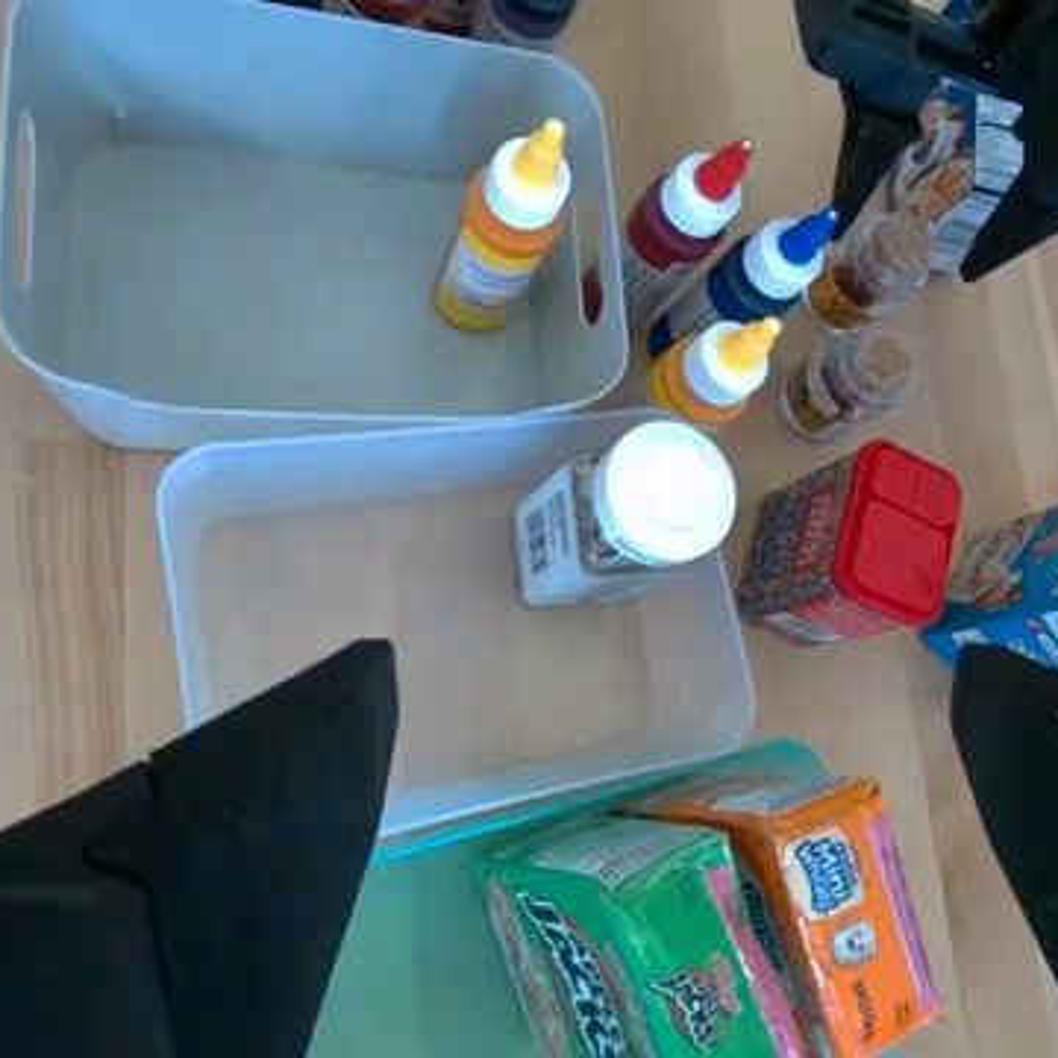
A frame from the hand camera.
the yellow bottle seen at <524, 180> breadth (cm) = 3
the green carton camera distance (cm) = 24
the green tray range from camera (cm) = 33
